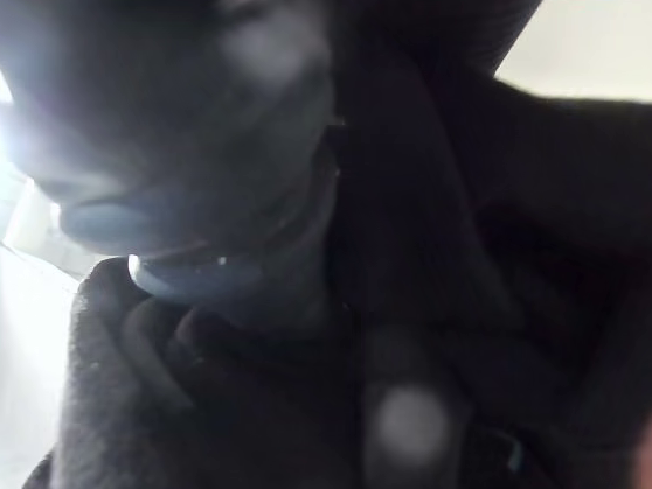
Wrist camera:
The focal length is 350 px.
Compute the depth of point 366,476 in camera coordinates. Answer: around 6.4 centimeters
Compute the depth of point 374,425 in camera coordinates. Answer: around 6.8 centimeters
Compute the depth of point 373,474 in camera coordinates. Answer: around 6.5 centimeters
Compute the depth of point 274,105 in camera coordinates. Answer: around 5.6 centimeters
